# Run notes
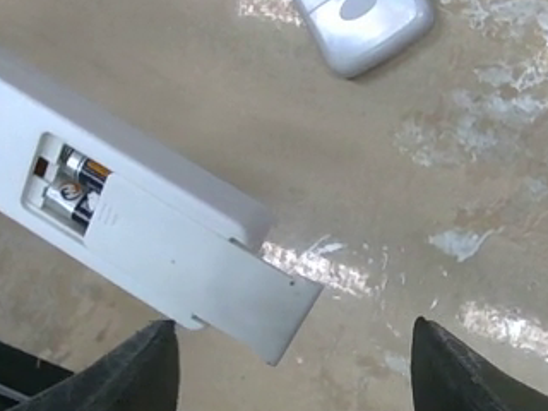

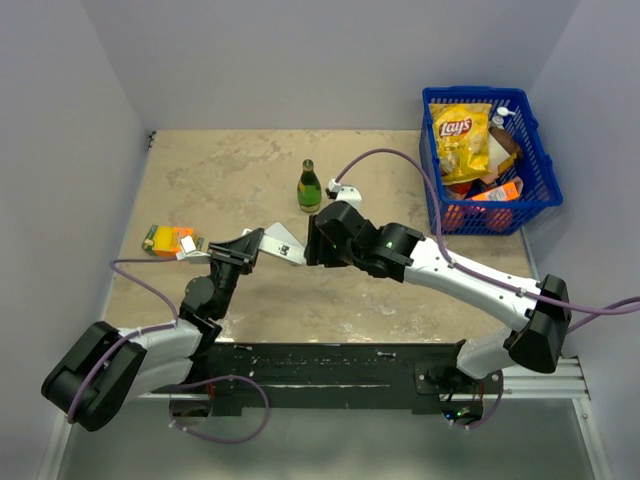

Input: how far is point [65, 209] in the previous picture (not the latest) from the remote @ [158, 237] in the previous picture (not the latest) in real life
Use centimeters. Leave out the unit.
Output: 2.8
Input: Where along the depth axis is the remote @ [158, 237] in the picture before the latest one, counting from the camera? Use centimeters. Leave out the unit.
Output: 17.4
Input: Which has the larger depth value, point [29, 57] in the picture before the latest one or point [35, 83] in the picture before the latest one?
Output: point [29, 57] in the picture before the latest one
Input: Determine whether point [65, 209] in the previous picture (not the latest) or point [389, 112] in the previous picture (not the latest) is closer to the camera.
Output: point [65, 209] in the previous picture (not the latest)
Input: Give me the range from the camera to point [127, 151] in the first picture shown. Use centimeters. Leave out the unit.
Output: 17.5
